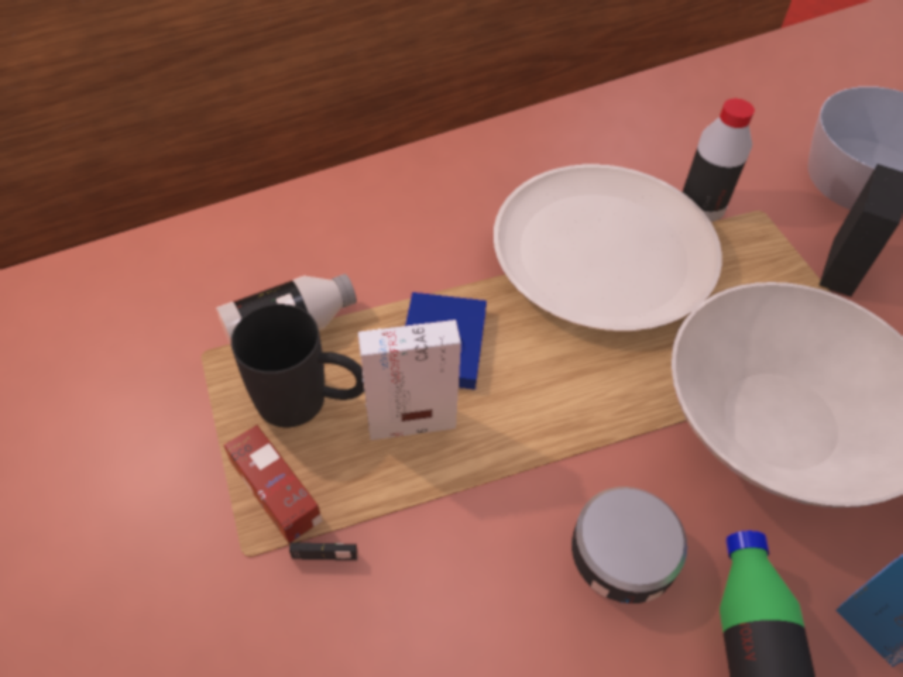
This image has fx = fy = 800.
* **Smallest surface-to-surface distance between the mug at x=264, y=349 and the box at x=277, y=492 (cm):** 1.5
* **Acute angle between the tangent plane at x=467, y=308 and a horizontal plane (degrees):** 0
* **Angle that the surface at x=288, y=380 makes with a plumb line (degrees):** 0
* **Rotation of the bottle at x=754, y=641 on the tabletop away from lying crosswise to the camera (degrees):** 88
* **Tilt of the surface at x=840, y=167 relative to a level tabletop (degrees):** 82
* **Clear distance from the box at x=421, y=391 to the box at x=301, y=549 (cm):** 10.0
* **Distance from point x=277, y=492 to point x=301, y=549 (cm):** 4.8
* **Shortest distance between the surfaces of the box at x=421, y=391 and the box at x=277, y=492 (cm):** 7.4
